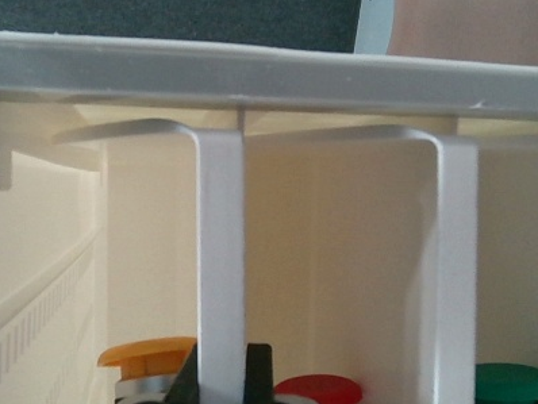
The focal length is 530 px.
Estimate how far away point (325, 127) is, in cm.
16.8
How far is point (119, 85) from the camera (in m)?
0.122
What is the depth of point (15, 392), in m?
0.176
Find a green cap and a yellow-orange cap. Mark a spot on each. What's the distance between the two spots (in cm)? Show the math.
Green cap: at (510, 388), depth: about 19.6 cm
Yellow-orange cap: at (156, 357), depth: about 21.0 cm
Difference across the image: about 13.6 cm
Depth difference = 21.0 - 19.6 = 1.4 cm
Total distance = sqrt(difference across the image^2 + depth difference^2) = sqrt(13.6^2 + 1.4^2) = 13.7 cm
